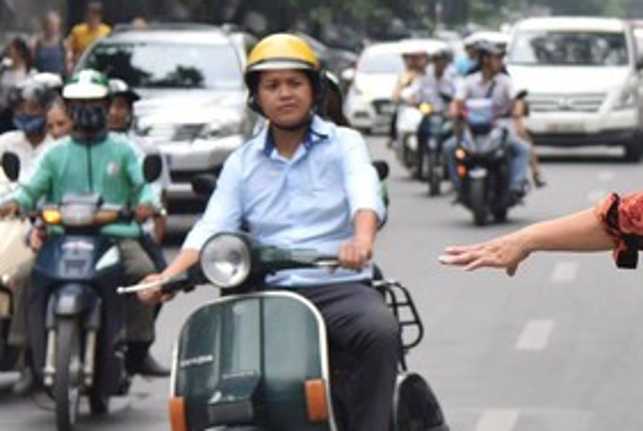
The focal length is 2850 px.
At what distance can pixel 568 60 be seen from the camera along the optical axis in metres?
36.0

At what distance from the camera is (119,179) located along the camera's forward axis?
12.3m

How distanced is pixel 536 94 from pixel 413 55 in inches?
240

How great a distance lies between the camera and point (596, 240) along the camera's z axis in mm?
5106

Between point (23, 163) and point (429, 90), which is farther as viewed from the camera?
point (429, 90)

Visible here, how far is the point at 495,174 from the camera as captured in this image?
79.5 feet

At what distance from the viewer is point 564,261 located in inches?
824

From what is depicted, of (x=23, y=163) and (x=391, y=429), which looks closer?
(x=391, y=429)

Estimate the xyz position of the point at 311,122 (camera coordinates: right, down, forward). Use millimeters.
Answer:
(-30, -277, 8434)

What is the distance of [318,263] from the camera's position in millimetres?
7999

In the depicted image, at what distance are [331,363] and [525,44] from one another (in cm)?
2870

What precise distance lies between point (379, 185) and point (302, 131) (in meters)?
0.30

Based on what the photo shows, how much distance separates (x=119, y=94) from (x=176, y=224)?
9.28m

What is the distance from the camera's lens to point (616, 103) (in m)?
34.8

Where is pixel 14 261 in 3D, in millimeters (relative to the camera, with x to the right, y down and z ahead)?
(-1389, 206, 12935)

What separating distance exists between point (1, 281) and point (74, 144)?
3.00 ft

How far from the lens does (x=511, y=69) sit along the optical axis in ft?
117

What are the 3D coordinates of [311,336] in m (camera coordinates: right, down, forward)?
(-0.03, 0.33, 7.87)

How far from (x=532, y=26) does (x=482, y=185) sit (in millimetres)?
13145

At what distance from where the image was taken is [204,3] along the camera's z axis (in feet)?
196

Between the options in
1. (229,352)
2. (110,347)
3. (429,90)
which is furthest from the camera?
(429,90)

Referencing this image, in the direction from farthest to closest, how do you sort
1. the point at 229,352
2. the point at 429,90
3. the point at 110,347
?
the point at 429,90
the point at 110,347
the point at 229,352
